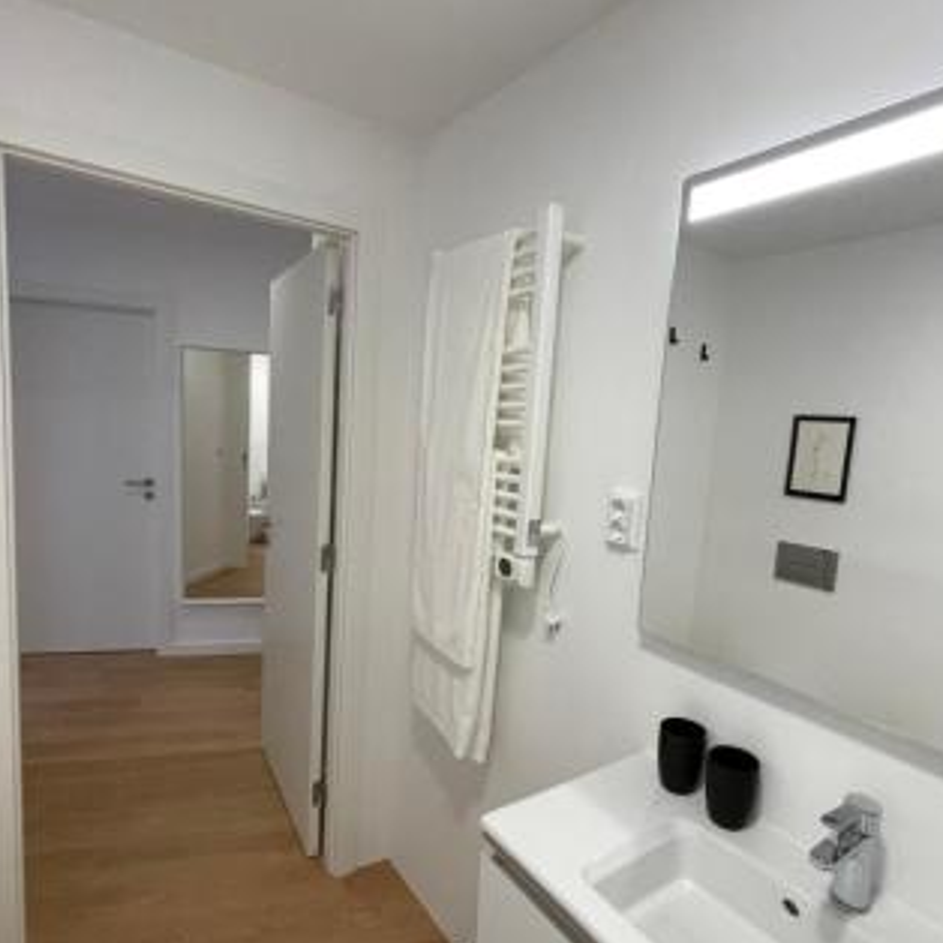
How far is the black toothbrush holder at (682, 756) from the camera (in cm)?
118.3
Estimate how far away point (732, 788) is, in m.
1.095
